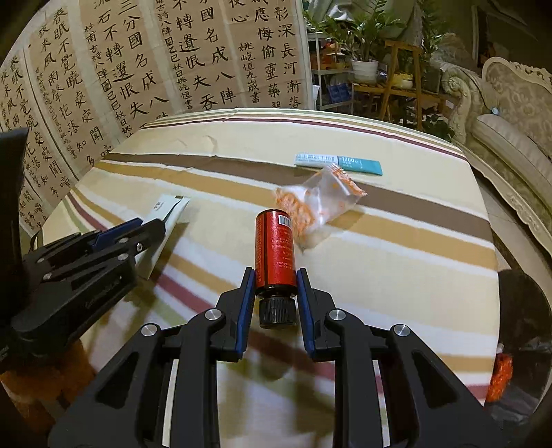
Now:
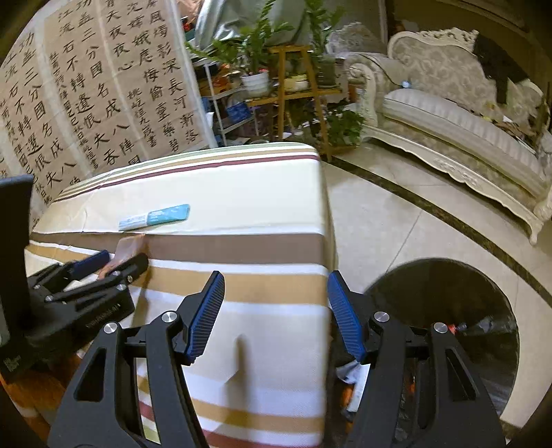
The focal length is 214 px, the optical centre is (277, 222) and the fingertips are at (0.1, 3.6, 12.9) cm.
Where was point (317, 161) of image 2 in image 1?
[467, 162]
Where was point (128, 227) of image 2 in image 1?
[311, 164]
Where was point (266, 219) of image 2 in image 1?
[453, 198]
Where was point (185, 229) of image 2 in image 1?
[386, 185]
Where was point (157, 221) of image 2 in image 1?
[351, 168]
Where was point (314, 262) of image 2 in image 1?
[489, 241]
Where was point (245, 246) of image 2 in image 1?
[444, 215]
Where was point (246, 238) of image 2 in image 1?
[444, 209]
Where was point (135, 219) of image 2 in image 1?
[320, 157]
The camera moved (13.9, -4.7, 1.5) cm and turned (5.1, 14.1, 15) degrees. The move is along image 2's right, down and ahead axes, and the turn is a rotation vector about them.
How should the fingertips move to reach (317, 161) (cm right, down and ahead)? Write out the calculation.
In image 1: (467, 162)
Lens distortion: too large to triangulate
Depth ≈ 25.5 cm
Right of the camera ≈ 5.0 cm
Down from the camera ≈ -7.7 cm
From the fingertips = (right, down, depth) - fingertips = (5.0, -7.7, 25.5) - (0.1, 3.6, 12.9) = (4.9, -11.3, 12.6) cm
Between the fingers? no
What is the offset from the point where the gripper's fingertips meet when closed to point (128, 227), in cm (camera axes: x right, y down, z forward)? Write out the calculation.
In image 1: (311, 164)
Lens distortion: too large to triangulate
Depth ≈ 20.6 cm
Right of the camera ≈ -17.4 cm
Down from the camera ≈ 0.6 cm
From the fingertips = (right, down, depth) - fingertips = (-17.4, 0.6, 20.6) - (0.1, 3.6, 12.9) = (-17.5, -3.0, 7.7) cm
Between the fingers? no
